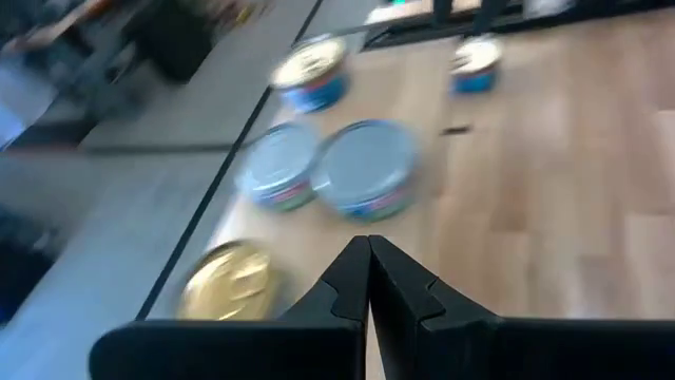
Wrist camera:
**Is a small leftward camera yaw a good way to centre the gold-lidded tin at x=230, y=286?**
Yes.

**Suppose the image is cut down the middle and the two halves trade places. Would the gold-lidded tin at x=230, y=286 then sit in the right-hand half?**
Yes.

